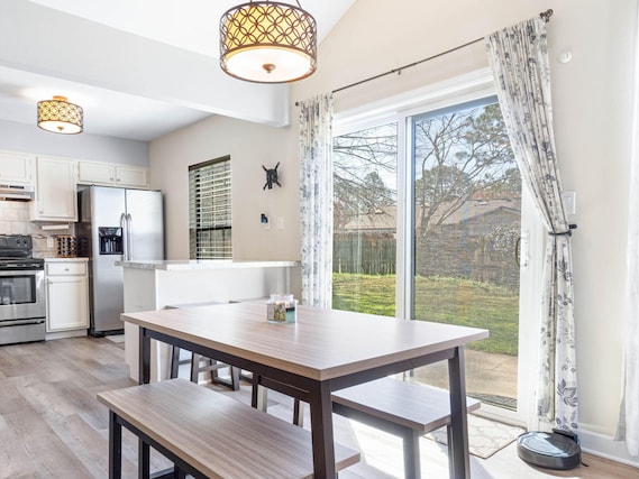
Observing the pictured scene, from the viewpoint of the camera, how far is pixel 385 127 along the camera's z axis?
348 cm

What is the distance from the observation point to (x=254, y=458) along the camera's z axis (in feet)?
4.35

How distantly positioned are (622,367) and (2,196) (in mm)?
5866

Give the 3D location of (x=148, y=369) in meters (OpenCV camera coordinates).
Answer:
(-0.78, 0.59, 2.02)

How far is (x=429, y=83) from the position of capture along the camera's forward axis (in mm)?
3015

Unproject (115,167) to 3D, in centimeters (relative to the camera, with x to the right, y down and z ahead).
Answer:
(-275, -97, 593)

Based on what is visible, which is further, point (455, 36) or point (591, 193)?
point (455, 36)

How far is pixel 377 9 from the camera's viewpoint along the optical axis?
11.0ft

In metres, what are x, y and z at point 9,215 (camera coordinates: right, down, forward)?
(-3.75, -0.29, 5.30)

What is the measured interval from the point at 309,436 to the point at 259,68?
1527 millimetres

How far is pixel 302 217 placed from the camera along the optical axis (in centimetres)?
378

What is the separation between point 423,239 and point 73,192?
4.48m

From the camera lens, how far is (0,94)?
425cm

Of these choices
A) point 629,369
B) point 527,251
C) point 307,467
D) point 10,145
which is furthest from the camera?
point 10,145

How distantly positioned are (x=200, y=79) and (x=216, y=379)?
2.40 meters

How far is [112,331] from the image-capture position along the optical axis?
5.39m

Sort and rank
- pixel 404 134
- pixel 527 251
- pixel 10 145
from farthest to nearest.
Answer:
pixel 10 145 → pixel 404 134 → pixel 527 251

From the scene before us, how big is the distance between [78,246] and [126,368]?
2429 mm

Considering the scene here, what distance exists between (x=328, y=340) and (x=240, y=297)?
7.98 feet

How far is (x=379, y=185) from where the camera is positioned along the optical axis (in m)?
3.51

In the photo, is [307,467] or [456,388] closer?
[307,467]

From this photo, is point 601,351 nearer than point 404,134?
Yes

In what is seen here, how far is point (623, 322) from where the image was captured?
228 cm
